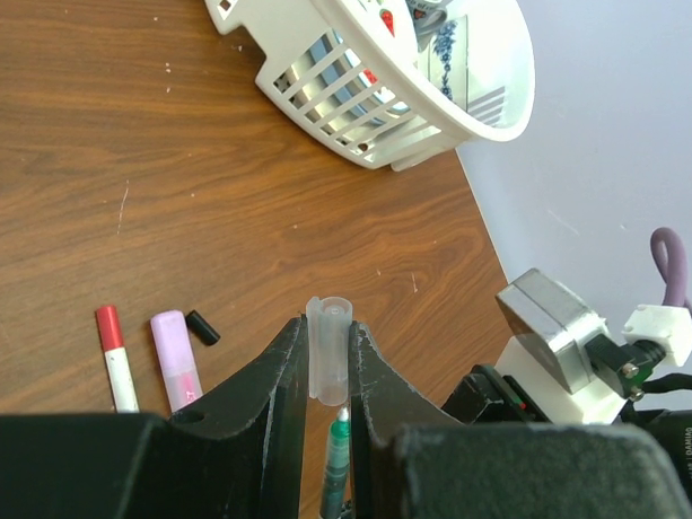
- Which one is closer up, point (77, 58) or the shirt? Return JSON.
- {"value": null}
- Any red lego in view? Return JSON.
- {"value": false}
- In three-dimensional space, how far apart are the translucent grey pen cap near (329, 351) and point (353, 3)? Answer in millimetres. A rough figure will do. Return JSON.
- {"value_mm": 282}
- Tell me how far into the scene the pink marker sits, measured from the camera. Answer in millimetres. A rough figure will do. Return JSON.
- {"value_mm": 316}
- Where in the image do you see the small black cap, and how far from the camera (in millimetres)? Return JSON.
- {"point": [202, 326], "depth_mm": 343}
- Locate the red-capped white pen and estimate the distance from the camera (millimetres). Return JSON.
- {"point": [115, 359], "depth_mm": 297}
- depth from camera for point (619, 354)
Answer in millimetres. A rough figure will do. Return JSON.
- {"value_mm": 161}
